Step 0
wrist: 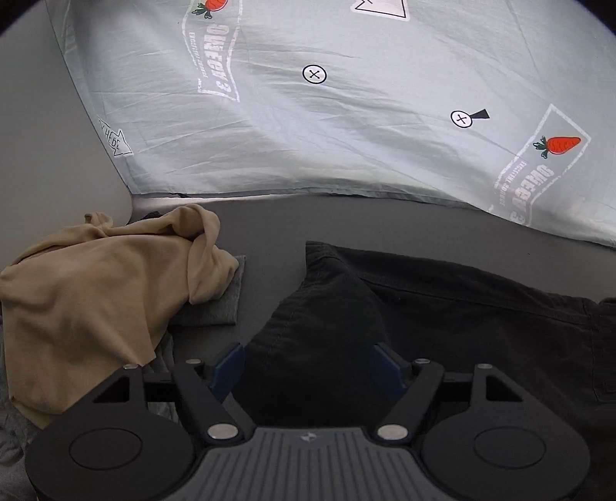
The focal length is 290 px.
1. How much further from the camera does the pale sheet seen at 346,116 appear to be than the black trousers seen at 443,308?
The additional distance from the camera to the pale sheet seen at 346,116, beyond the black trousers seen at 443,308, is 86 mm.
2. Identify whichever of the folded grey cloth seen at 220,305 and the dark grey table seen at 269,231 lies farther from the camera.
Looking at the folded grey cloth seen at 220,305 and the dark grey table seen at 269,231, the one further back is the dark grey table.
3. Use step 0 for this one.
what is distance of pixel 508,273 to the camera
In camera coordinates, pixel 508,273 has a depth of 303 mm.
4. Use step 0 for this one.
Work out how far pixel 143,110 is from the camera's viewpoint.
The distance between the lens and pixel 143,110 is 357 mm.
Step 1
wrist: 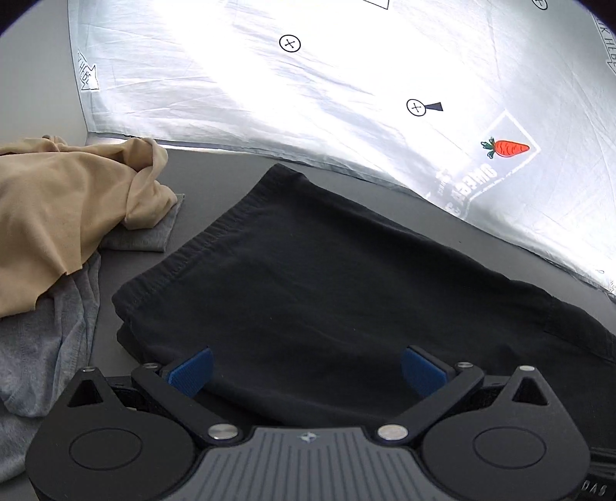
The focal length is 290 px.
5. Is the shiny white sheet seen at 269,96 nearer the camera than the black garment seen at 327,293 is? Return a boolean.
False
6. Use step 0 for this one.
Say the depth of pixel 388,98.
Pixel 388,98 is at a depth of 297 mm.
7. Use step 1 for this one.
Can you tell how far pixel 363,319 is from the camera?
The depth of pixel 363,319 is 240 mm.
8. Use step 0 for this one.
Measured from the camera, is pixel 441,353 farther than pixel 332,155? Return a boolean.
False
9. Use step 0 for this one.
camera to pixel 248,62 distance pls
Looking through the camera, pixel 248,62 is about 297 mm away.
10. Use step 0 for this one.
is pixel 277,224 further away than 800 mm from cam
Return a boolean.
False
